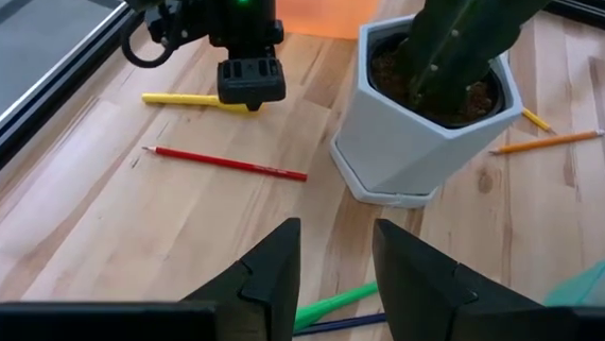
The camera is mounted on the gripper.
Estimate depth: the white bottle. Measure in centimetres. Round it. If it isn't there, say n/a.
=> n/a
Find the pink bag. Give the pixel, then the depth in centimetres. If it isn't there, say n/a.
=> n/a
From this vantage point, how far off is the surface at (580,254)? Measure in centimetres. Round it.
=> It's 36 centimeters away.
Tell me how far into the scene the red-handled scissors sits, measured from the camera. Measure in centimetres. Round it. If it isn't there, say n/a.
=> n/a
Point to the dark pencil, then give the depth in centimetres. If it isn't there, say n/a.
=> (340,324), 29 centimeters
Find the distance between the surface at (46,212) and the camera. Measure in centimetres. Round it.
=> Around 32 centimeters.
